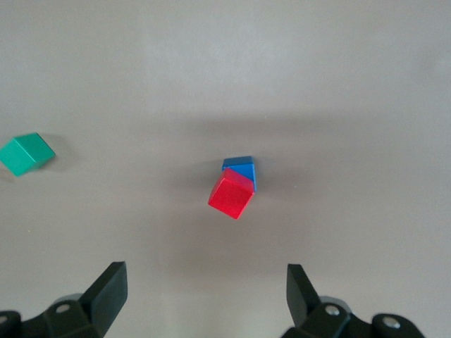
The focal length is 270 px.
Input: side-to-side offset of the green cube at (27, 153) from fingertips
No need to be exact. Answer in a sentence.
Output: I need to move sideways to line up with the green cube at (27, 153), and the move is 12 in left.
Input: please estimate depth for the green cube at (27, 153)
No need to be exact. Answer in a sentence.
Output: The distance between the lens and the green cube at (27, 153) is 17 in.
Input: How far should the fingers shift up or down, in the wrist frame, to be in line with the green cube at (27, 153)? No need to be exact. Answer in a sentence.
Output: In the wrist camera image, the vertical offset of the green cube at (27, 153) from the gripper's pointing line is 2 in up.
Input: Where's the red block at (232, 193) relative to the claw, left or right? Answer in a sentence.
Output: For alignment with the red block at (232, 193), the direction of travel is right.
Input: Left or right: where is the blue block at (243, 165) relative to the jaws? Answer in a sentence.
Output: Relative to the gripper, the blue block at (243, 165) is on the right.
